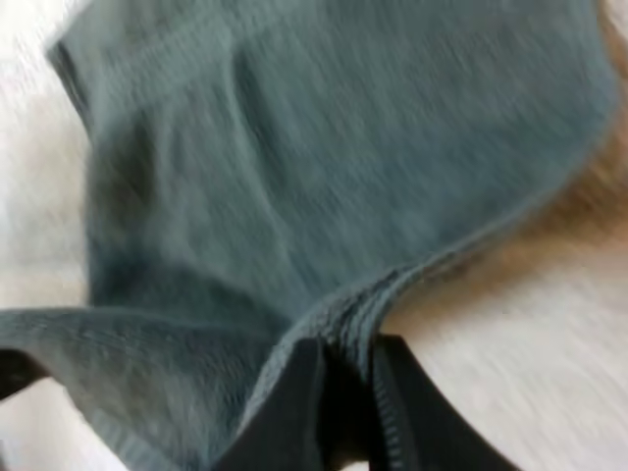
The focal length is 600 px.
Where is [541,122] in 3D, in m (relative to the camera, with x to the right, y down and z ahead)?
(0.073, -0.040, 0.199)

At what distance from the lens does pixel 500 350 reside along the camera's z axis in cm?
21.8

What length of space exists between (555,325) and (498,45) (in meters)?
0.096

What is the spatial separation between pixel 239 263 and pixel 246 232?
0.017m

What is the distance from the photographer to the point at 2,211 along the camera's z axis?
1.491ft

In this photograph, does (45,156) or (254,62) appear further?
(45,156)

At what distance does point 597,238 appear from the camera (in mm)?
192

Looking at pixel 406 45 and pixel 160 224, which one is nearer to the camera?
pixel 406 45

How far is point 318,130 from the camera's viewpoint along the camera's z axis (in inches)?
9.86

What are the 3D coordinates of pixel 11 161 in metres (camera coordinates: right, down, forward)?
(-0.222, -0.060, 0.431)

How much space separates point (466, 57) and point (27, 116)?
31.7cm

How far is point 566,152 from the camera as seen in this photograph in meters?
0.196

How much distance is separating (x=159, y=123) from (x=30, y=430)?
12.89 inches

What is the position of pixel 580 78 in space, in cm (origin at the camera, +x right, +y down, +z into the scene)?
(8.2, -5.3, 19.0)

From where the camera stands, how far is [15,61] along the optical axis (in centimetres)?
40.4

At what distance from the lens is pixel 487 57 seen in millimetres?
205

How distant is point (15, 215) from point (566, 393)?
1.300ft

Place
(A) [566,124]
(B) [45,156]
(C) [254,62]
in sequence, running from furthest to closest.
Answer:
1. (B) [45,156]
2. (C) [254,62]
3. (A) [566,124]

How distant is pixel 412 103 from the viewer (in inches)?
8.80

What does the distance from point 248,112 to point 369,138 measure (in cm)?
6.7

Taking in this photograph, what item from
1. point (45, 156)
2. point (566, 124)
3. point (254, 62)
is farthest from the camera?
point (45, 156)

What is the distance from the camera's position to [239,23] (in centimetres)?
26.9
